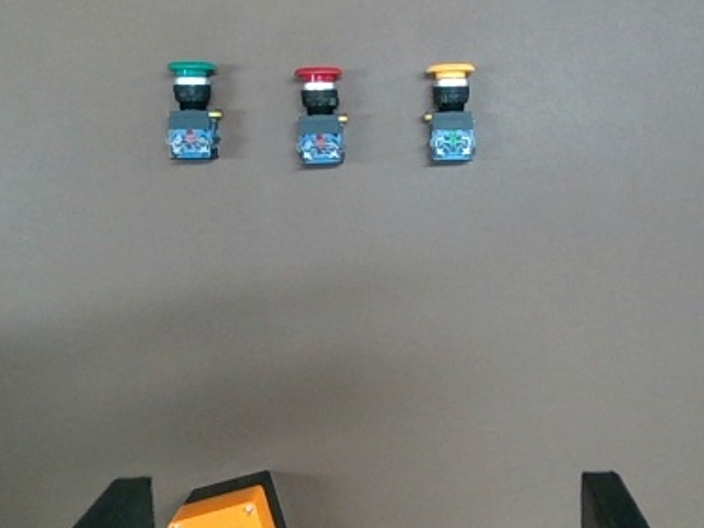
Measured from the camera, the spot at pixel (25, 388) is 66.5 cm away.
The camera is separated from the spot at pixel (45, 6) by 61.8 cm.
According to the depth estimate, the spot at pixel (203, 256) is 63.4 cm from the camera.
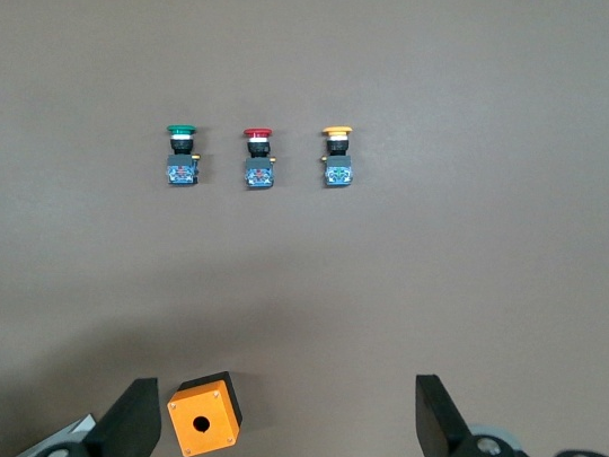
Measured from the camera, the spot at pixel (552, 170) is 59.6 cm away.
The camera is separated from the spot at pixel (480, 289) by 61.4 cm.
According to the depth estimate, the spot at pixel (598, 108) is 58.6 cm from the camera.
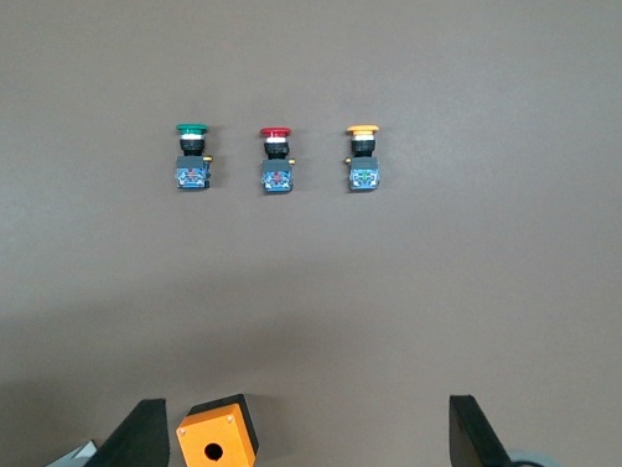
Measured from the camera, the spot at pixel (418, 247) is 60.9 cm away.
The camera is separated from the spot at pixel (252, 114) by 61.0 cm.
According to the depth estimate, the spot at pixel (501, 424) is 62.0 cm from the camera.
